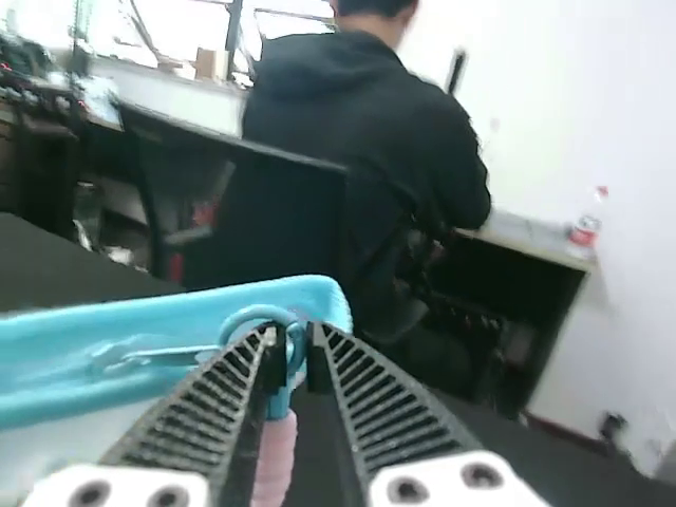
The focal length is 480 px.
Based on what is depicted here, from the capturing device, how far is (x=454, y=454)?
84 millimetres

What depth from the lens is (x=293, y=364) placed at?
133mm

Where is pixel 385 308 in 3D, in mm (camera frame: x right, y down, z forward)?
(90, 98, 802)

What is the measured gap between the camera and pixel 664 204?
140.0 cm

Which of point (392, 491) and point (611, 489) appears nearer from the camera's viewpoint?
point (392, 491)

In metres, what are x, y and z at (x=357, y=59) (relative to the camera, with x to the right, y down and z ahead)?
(0.040, -0.292, 0.735)

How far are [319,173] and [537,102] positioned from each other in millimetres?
1216

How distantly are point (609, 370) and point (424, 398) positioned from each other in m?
1.702

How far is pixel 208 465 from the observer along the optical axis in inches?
3.21

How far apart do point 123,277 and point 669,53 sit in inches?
62.10

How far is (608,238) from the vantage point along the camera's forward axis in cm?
149.6

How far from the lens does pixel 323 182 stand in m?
0.674

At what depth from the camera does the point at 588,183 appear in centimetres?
152.0

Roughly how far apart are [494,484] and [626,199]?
5.394 ft

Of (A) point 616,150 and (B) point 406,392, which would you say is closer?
(B) point 406,392

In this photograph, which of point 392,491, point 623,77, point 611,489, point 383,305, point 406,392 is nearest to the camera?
point 392,491

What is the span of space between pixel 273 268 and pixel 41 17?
2.193 meters

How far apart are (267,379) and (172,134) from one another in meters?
0.701

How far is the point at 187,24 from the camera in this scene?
7.127 ft

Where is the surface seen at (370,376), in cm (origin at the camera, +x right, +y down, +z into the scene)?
(0.9, 2.9, 10.8)

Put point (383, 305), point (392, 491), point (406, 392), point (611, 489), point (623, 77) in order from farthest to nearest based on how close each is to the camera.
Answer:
1. point (623, 77)
2. point (383, 305)
3. point (611, 489)
4. point (406, 392)
5. point (392, 491)

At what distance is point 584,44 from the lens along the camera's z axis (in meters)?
1.499

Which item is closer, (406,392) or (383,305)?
(406,392)
